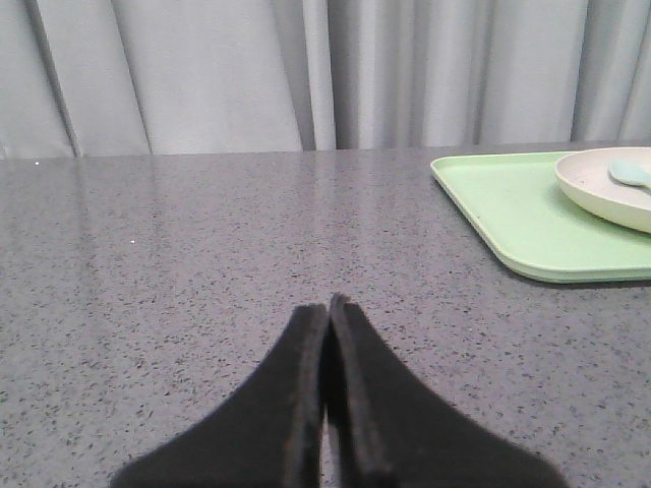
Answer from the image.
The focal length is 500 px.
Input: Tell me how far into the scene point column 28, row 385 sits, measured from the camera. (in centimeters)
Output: about 23.8 centimeters
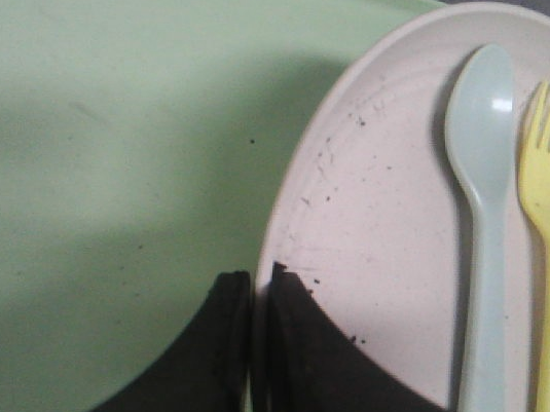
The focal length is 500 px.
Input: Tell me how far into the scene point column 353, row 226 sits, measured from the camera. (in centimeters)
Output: about 15.5 centimeters
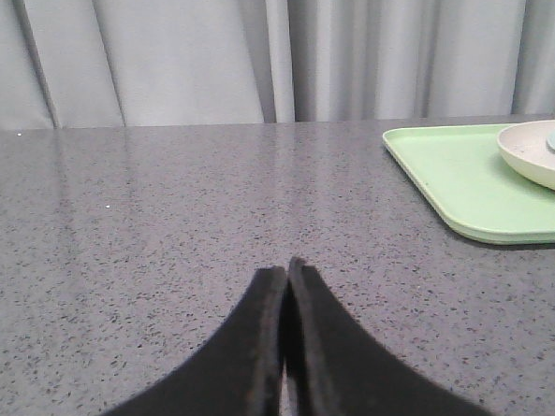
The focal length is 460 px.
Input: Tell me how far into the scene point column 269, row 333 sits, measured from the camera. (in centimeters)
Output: about 8.5 centimeters
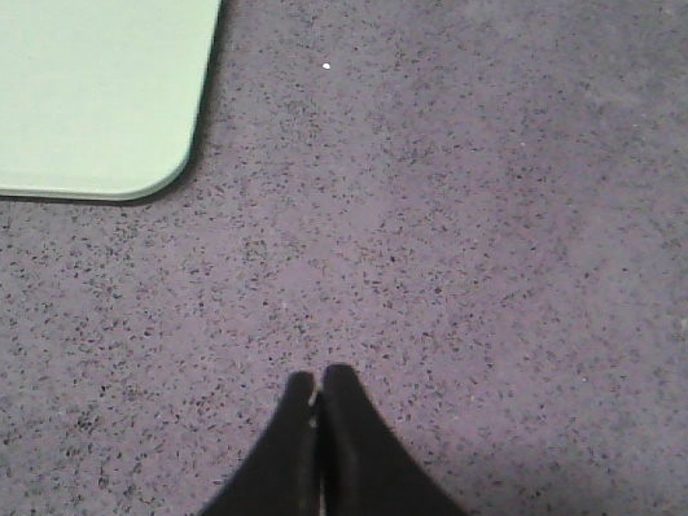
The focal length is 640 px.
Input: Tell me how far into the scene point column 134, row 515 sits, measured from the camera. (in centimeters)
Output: about 24.6 centimeters
